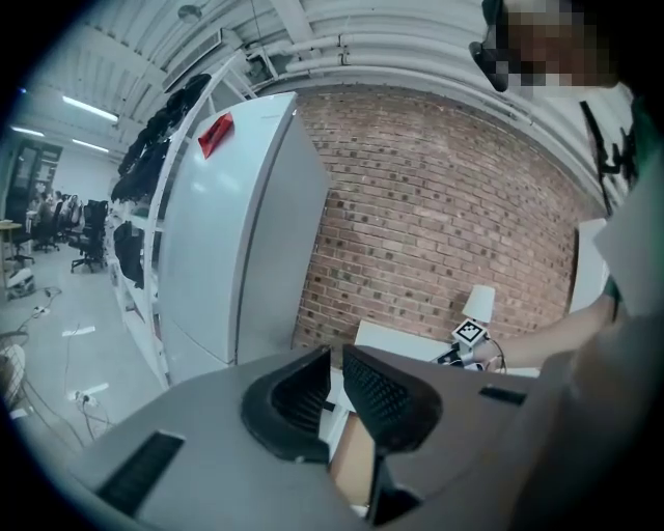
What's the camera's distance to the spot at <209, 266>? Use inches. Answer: Approx. 14.6 in
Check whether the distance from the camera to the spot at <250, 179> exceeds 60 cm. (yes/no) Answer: No
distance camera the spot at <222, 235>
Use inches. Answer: Approx. 14.1 in
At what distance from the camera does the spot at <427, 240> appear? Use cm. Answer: Approx. 79.4 cm
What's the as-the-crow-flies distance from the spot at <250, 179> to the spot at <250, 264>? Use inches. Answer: Approx. 9.2 in
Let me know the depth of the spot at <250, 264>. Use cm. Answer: Approx. 42.3 cm
